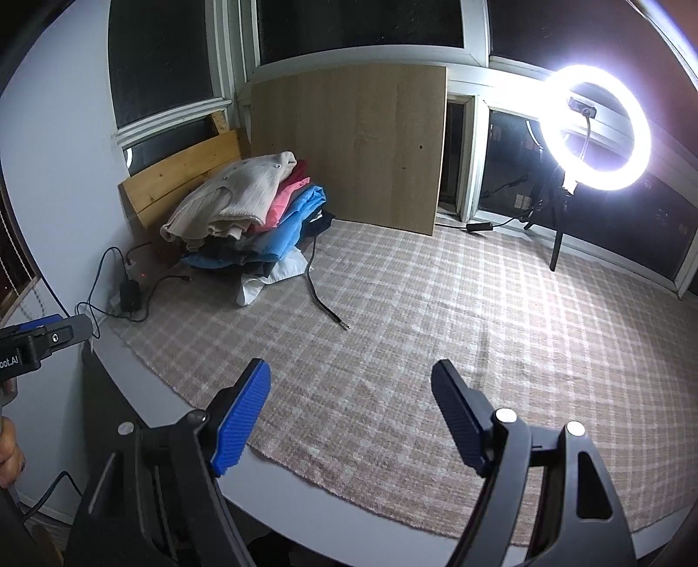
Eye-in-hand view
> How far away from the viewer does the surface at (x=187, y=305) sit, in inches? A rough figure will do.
19
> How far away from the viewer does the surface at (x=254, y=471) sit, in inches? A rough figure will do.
10
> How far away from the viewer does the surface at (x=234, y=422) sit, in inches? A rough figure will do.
3
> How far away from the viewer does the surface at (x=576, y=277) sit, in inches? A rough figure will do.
18
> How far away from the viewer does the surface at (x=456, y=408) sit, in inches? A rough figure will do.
3
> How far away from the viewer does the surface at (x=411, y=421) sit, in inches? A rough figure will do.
12
